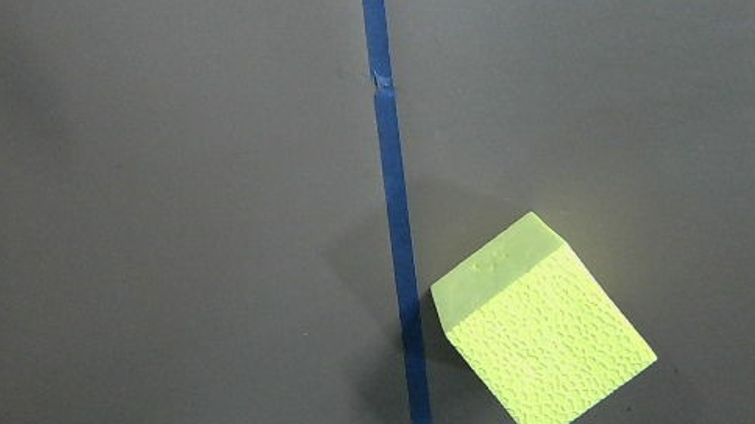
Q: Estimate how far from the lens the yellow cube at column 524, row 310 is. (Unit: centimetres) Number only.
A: 28.0
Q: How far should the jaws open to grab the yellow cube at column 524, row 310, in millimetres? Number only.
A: 81
